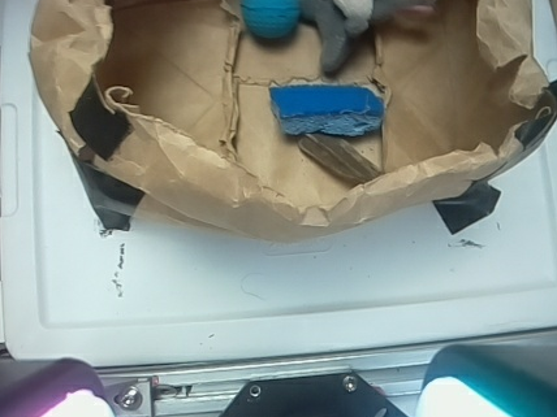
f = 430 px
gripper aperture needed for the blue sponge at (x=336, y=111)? 30 millimetres
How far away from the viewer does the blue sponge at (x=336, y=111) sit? 273 millimetres
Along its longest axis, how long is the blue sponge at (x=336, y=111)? 71 millimetres
